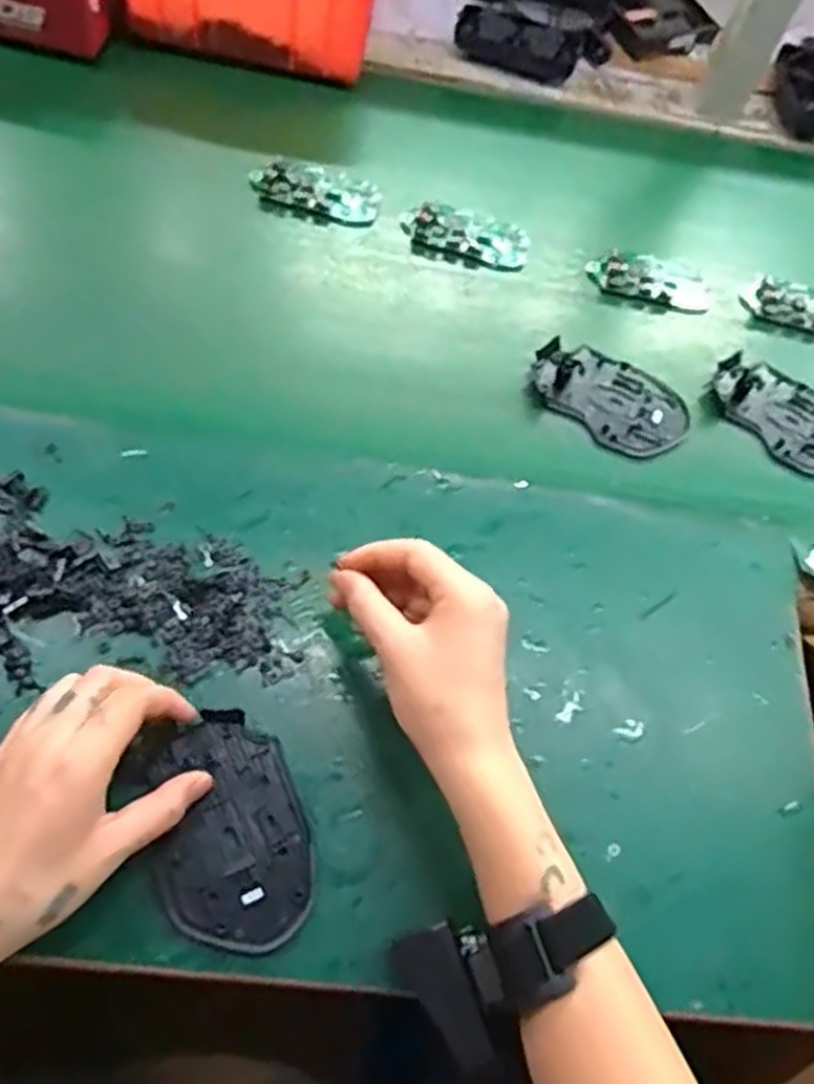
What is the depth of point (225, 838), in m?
0.42
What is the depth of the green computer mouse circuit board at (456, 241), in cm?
64.8
